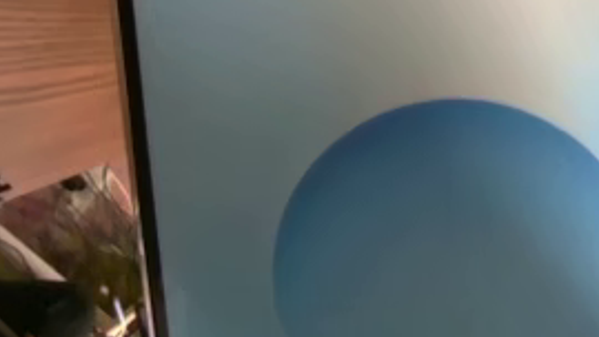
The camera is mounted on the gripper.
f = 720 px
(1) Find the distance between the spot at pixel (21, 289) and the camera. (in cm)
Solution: The depth is 189.0 centimetres.
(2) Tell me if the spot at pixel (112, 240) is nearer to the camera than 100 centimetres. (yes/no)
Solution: no
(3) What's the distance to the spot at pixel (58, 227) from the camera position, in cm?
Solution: It's roughly 272.1 centimetres from the lens.
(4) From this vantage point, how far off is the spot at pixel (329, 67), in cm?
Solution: Looks like 7.8 centimetres.
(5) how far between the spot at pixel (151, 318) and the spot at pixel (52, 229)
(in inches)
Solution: Just about 108.3 inches.
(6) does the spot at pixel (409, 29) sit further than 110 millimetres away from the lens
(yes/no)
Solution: no
